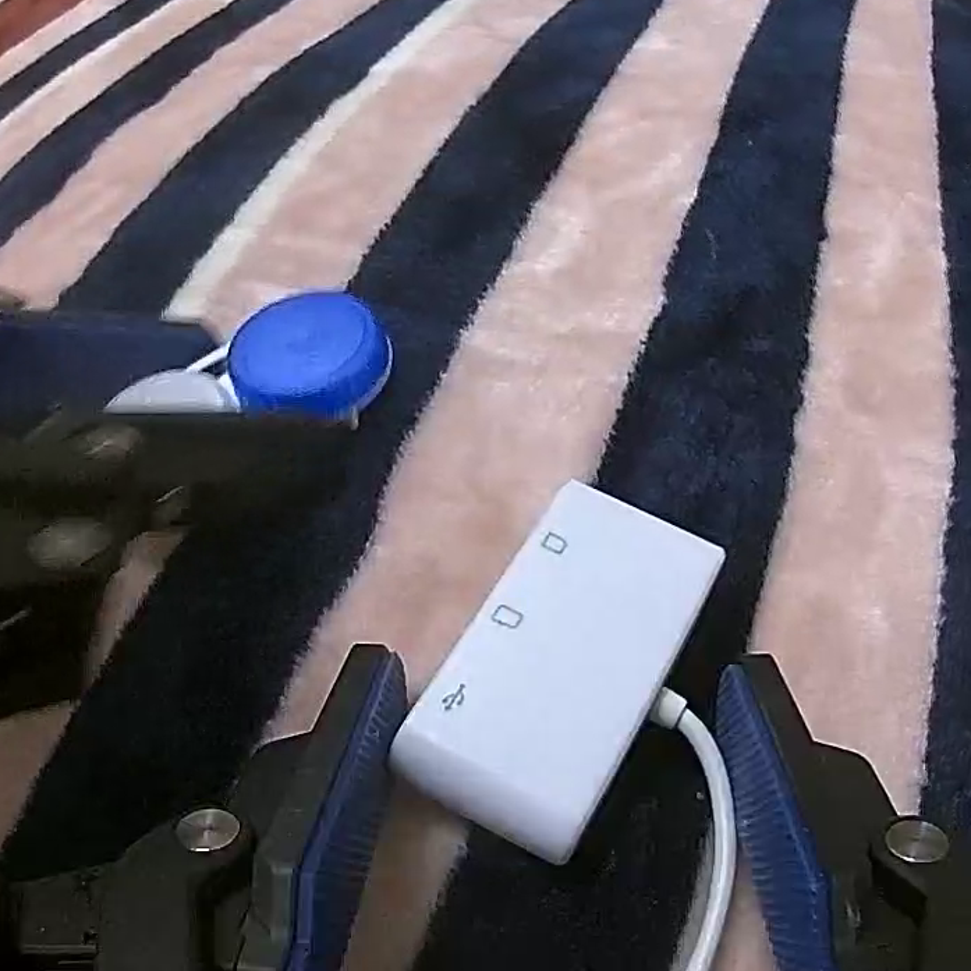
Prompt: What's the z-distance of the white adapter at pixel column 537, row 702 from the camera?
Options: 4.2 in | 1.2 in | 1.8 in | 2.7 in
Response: 4.2 in

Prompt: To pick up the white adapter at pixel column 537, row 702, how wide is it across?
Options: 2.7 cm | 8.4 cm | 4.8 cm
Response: 2.7 cm

